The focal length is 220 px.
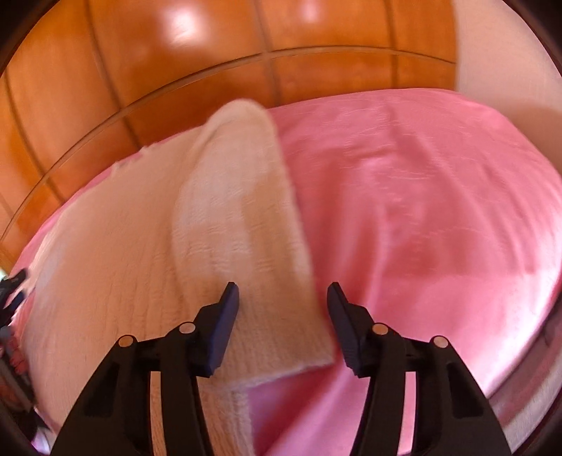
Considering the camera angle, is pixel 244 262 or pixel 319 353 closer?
pixel 319 353

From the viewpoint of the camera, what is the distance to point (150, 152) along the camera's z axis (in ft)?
1.136

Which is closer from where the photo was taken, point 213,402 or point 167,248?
point 213,402

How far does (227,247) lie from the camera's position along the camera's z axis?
14.7cm

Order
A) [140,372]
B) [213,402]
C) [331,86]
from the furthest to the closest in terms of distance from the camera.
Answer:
1. [331,86]
2. [213,402]
3. [140,372]

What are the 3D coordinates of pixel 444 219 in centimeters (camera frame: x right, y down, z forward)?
(15.2, -1.5, 15.4)

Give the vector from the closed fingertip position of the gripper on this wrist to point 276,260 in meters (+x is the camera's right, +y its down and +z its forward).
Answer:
(-0.002, -0.020, 0.009)

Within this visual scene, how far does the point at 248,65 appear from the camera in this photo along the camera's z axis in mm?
395

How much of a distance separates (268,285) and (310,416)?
8.4 cm

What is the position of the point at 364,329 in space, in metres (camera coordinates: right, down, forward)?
(0.034, 0.037, 0.075)

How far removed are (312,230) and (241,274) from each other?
7.0cm

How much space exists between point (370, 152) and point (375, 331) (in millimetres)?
235

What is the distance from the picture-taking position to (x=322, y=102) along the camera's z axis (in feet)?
1.331

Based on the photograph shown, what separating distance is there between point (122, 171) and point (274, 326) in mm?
426

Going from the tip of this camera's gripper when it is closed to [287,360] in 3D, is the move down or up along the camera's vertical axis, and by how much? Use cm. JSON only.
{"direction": "down", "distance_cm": 3.0}

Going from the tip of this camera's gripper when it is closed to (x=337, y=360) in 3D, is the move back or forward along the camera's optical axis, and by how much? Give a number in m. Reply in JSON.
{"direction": "back", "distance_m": 0.027}

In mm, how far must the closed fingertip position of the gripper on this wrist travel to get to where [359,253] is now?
65

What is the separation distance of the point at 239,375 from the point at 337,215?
14.3 centimetres

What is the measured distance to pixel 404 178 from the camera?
0.197 metres

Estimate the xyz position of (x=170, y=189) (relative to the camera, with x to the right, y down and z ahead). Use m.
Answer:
(-0.133, -0.057, 0.235)

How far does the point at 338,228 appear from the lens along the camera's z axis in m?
0.169

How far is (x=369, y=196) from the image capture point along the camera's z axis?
18.6 cm

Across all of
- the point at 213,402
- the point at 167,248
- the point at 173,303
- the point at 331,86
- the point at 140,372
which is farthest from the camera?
the point at 331,86

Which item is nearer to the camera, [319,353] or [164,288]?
[319,353]

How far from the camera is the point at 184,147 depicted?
310 mm

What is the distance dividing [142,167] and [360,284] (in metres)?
0.381

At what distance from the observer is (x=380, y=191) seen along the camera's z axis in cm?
18.9
